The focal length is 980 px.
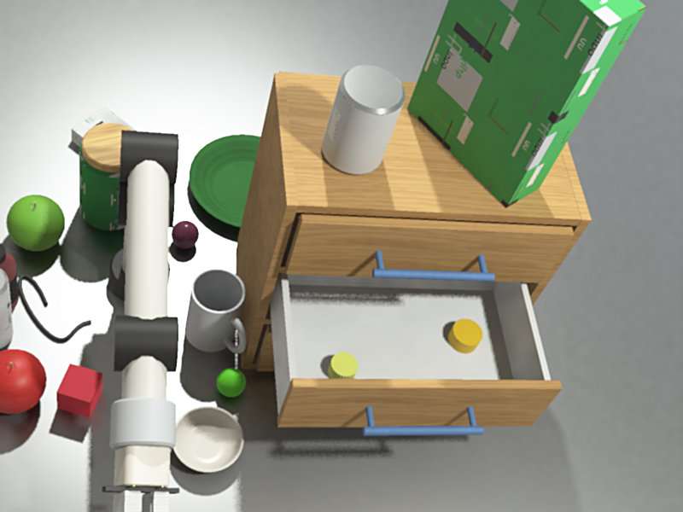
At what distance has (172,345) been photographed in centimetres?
112.8

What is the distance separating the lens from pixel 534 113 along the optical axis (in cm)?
106.3

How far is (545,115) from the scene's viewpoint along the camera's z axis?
1.05 m

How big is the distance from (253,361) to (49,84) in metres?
0.61

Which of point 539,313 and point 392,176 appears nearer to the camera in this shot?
point 392,176

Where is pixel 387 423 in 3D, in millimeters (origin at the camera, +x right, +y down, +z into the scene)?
(57, 210, 1230)

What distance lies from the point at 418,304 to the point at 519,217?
0.811 feet

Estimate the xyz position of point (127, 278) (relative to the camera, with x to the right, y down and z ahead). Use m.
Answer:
(-0.255, 0.027, 1.175)

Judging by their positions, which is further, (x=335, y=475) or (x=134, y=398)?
(x=335, y=475)

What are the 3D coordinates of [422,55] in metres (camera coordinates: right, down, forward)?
(0.153, -0.382, 1.868)

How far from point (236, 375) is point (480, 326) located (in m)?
0.34

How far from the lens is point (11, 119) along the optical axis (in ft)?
5.14

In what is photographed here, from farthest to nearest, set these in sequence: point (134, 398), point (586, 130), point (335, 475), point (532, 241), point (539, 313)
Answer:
point (586, 130)
point (539, 313)
point (335, 475)
point (532, 241)
point (134, 398)

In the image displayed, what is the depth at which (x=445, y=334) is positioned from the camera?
4.391ft

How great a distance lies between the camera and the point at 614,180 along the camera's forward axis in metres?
1.78

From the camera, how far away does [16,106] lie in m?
1.58

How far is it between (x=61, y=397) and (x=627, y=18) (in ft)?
2.71

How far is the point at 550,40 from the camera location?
3.289 feet

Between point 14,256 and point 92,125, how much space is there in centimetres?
25.9

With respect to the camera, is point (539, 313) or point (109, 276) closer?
point (109, 276)

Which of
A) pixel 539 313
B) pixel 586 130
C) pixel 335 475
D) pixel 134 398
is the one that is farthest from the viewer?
pixel 586 130

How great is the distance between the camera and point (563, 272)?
1630 mm

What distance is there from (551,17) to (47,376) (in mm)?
803
